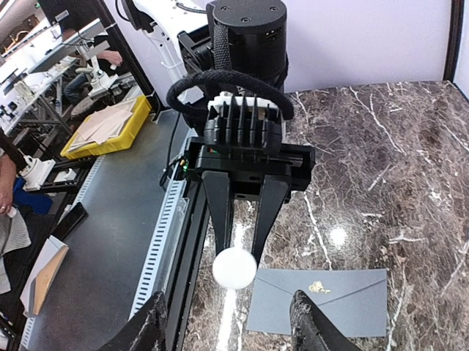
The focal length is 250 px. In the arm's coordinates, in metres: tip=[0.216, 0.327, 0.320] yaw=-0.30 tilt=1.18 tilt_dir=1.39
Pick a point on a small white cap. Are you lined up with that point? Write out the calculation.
Small white cap: pixel (235, 266)
Going straight down, the gripper lands at: (287, 339)
Gap right in the picture: about 0.000 m
Gap up in the picture: about 0.021 m
Picture right, in the arm's axes = (cos(yaw), sin(yaw)) = (cos(-0.30), sin(-0.30)) = (0.955, -0.296)
Picture up, in the arm's axes = (-sin(yaw), cos(yaw)) = (0.296, 0.955)
Move = gap right * picture right + gap up * picture up = 0.000 * (0.955, -0.296) + 0.021 * (0.296, 0.955) = (0.006, 0.020) m
Goal = tip + move = (0.216, 0.327) + (0.006, 0.020) = (0.222, 0.347) m
Length of the move = sqrt(0.006^2 + 0.020^2) = 0.021 m
Lined up (within 0.02 m)? 0.021 >= 0.02, so no
